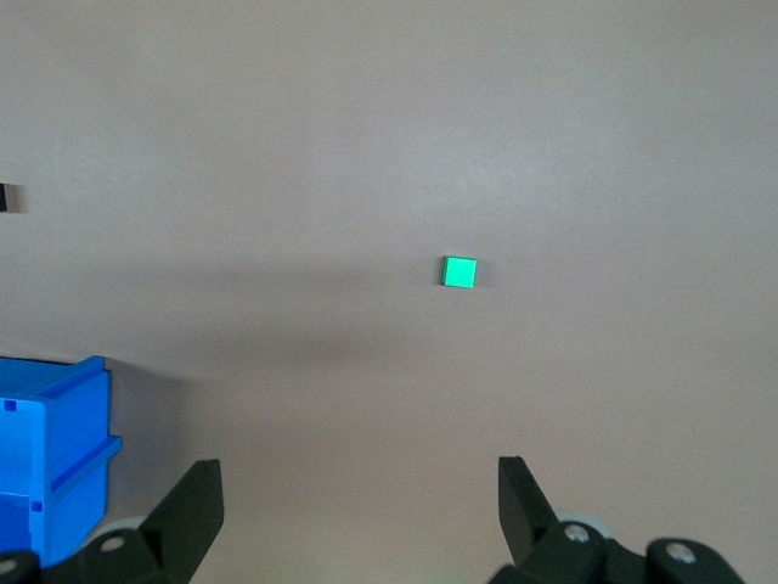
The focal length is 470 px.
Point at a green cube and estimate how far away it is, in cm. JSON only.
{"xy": [457, 268], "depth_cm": 58.6}
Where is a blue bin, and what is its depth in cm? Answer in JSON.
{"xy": [57, 444], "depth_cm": 53.8}
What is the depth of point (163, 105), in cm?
59.2
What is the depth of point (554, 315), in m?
0.625
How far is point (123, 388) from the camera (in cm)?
65.6
